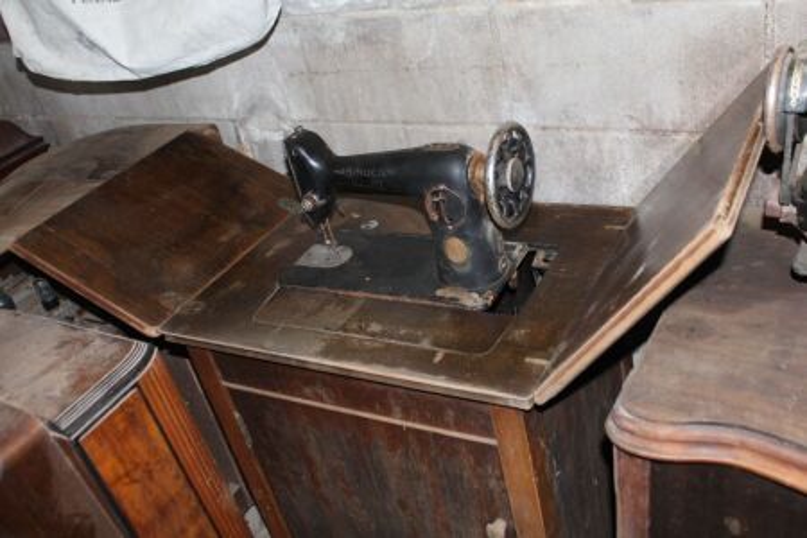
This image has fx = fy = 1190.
<question>So which is further, the point at (187, 158) or the singer sewing machine located at (445, 205)? Answer in a sentence.</question>
<answer>Seen from the camera, of the point at (187, 158) and the singer sewing machine located at (445, 205) the further one is the point at (187, 158).</answer>
<question>In this picture, how far from the camera is the cabinet lid located at (158, 228), in meters? Answer in a sentence.</question>
<answer>Measured from the camera, the cabinet lid located at (158, 228) is 2.09 m away.</answer>
<question>depth of the point at (309, 26)
I need it in meters. Answer in a sentence.</question>
<answer>The estimated depth of the point at (309, 26) from the camera is 2.16 m.</answer>
<question>For this image, determine the depth of the point at (748, 22). I need it in meters. Answer in a sentence.</question>
<answer>The z-distance from the camera to the point at (748, 22) is 1.75 m.</answer>
